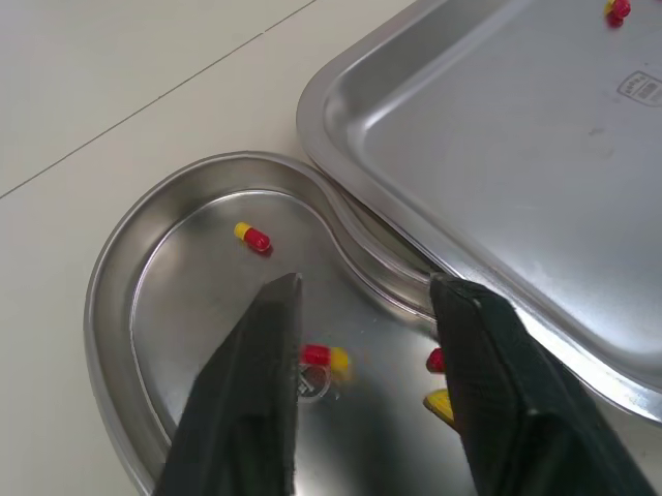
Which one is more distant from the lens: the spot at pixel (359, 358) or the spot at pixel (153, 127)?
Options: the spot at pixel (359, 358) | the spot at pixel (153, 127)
the spot at pixel (153, 127)

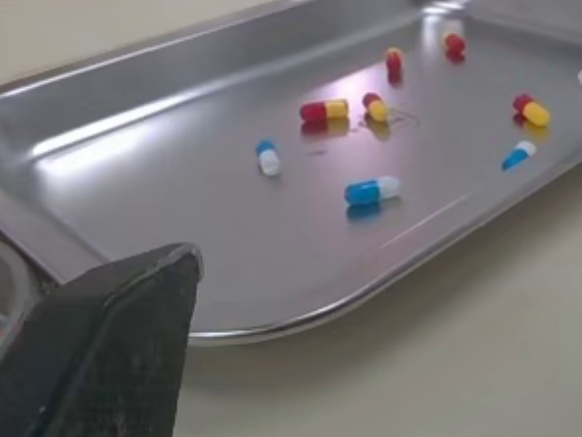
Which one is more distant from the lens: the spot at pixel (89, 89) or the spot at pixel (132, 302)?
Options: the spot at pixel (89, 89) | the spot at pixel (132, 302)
the spot at pixel (89, 89)

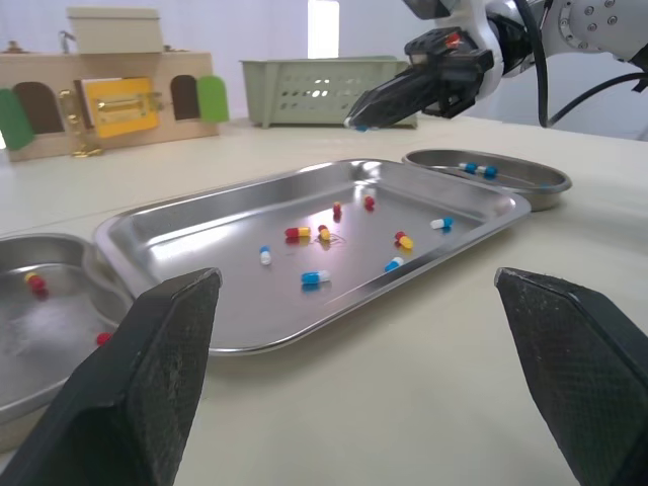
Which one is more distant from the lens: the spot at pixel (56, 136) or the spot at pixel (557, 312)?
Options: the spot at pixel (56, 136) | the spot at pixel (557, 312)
the spot at pixel (56, 136)

